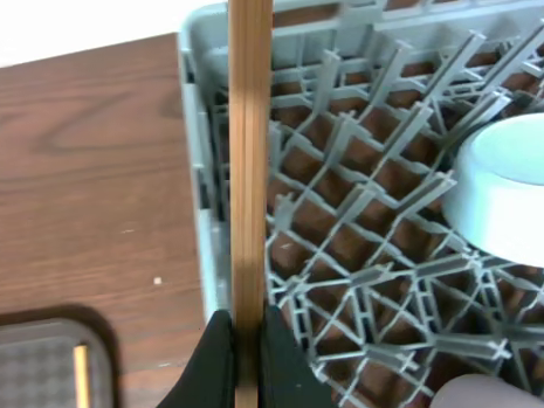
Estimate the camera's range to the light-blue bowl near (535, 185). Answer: 23.7 centimeters
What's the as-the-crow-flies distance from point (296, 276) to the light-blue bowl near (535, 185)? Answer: 17.4 centimeters
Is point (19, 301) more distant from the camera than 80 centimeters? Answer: no
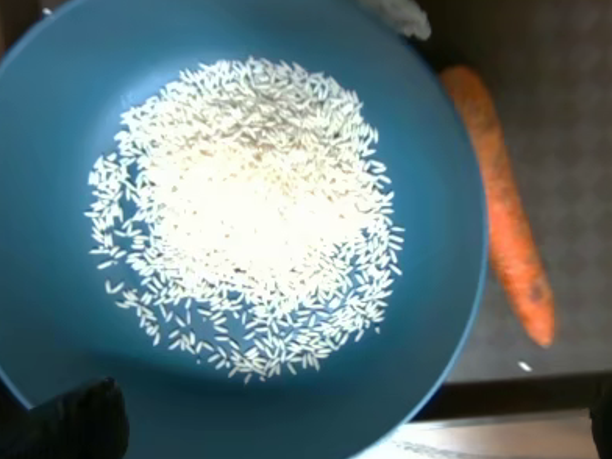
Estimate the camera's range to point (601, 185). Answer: 22.5 centimeters
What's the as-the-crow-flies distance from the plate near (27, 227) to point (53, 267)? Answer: 2.2 centimeters
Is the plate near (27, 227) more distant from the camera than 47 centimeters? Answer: no
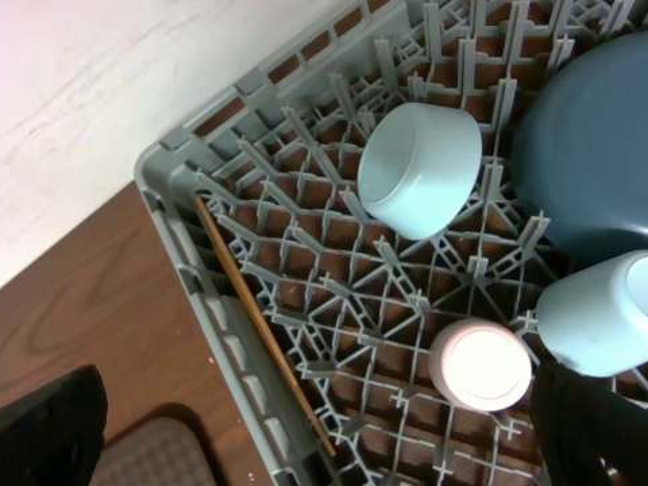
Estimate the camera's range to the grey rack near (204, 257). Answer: 44.7 centimeters
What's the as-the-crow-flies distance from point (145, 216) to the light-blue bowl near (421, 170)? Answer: 36.8 centimeters
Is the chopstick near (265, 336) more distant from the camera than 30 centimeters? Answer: yes
